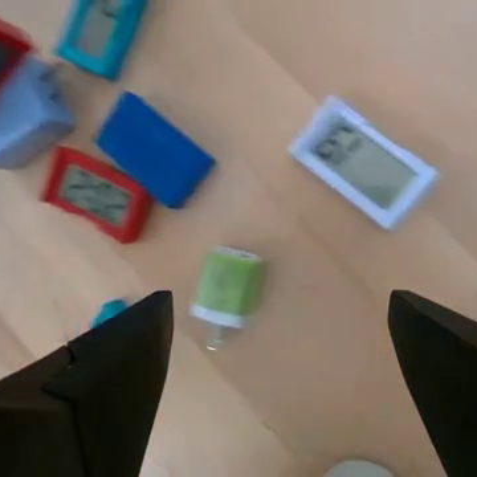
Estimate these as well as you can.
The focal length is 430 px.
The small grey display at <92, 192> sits 17.6 cm from the gripper's fingertips.
